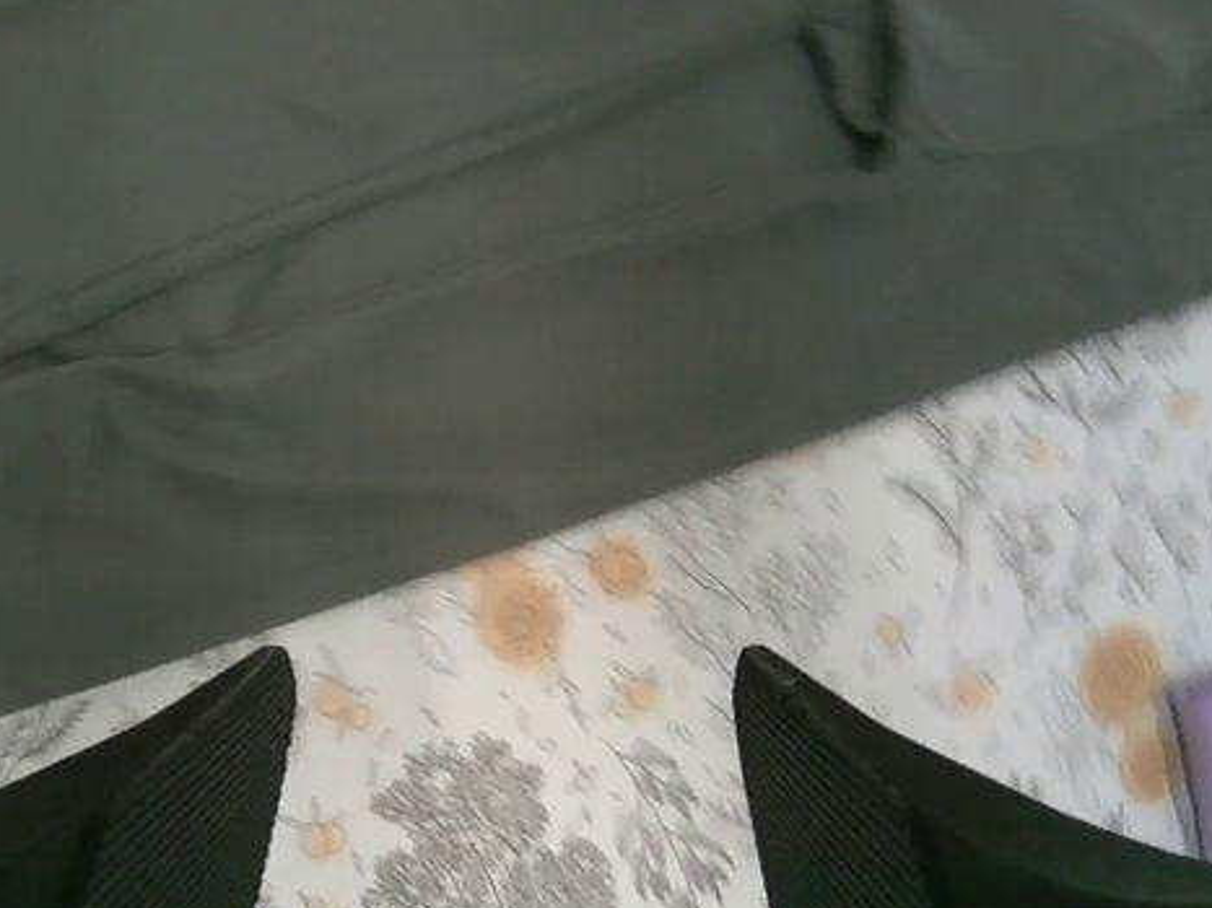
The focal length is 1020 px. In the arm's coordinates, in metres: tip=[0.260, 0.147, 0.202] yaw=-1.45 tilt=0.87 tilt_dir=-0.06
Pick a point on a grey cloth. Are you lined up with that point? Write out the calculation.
Grey cloth: pixel (188, 276)
Spot straight below the gripper: (395, 585)
Error right in the image ≈ -0.066 m
Error up in the image ≈ 0.098 m
Image right, in the arm's axes = (cos(yaw), sin(yaw)) = (cos(-1.45), sin(-1.45)) = (0.121, -0.993)
Image up, in the arm's axes = (-sin(yaw), cos(yaw)) = (0.993, 0.121)
Move = error right · image right + error up · image up = -0.066 · (0.121, -0.993) + 0.098 · (0.993, 0.121) = (0.089, 0.077) m
Target = tip + move = (0.260, 0.147) + (0.089, 0.077) = (0.349, 0.224) m
Distance to move = √(0.089² + 0.077²) = 0.118 m
Lined up (within 0.02 m)? 0.118 ≥ 0.02, so no
